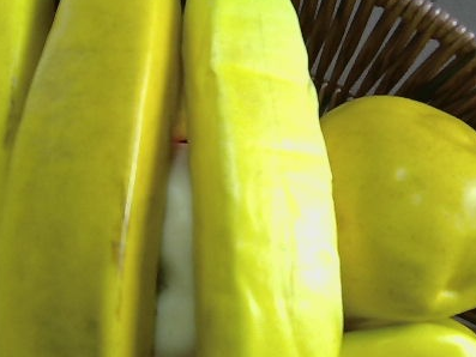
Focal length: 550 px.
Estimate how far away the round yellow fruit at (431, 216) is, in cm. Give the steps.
True span ≈ 6.4 cm
Edge pixels: (417, 102), (444, 316)
Apparent span = √((444 - 417)² + (316 - 102)²) = 216 px
Depth = focal length · true span / apparent span = 550 · 6.4 / 216 = 16.3 cm
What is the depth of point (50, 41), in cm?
15.5
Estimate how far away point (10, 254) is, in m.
0.140
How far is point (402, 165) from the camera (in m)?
0.154
